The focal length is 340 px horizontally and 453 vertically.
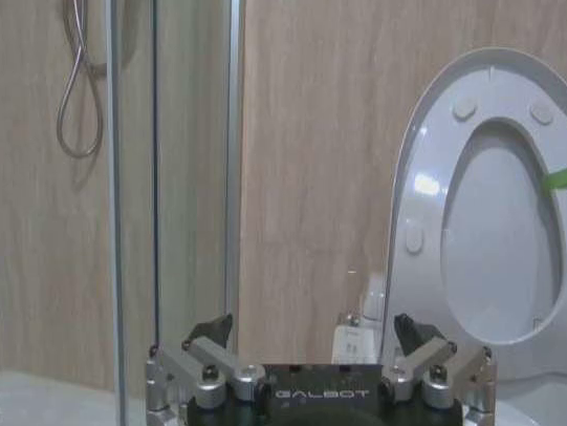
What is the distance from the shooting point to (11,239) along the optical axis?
45.24 inches

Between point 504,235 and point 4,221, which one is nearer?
point 504,235

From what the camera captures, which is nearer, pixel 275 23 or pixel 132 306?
pixel 132 306

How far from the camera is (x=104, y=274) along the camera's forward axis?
1075 mm

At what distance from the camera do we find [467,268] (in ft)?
2.021

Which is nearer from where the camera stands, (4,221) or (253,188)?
(253,188)

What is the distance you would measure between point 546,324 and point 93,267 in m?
1.181

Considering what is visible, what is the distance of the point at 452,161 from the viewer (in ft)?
1.960

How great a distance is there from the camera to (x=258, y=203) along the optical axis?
96.6cm

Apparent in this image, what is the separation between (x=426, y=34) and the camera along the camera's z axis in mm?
852

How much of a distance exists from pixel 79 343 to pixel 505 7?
144.6 centimetres

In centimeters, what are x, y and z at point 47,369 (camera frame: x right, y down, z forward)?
(-79.9, 39.8, 116.6)

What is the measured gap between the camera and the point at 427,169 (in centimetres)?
60.5

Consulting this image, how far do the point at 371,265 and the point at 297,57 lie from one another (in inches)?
18.58

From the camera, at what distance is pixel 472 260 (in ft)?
2.024

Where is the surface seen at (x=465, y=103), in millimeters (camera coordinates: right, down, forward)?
(335, -152, 609)

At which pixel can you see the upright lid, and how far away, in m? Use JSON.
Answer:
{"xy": [507, 215], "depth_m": 0.611}

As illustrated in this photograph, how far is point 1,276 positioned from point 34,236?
172 millimetres
